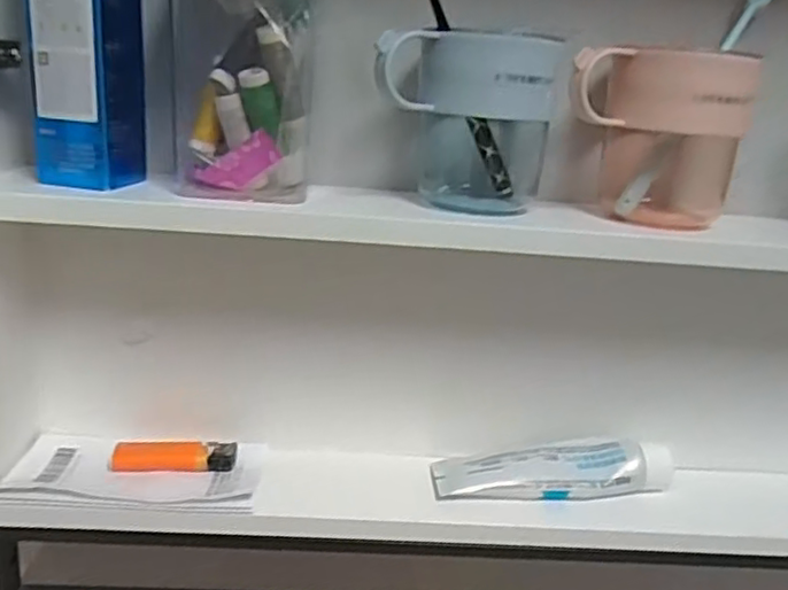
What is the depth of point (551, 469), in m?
0.496
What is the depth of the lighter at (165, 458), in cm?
50.0
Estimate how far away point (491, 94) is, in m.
0.400
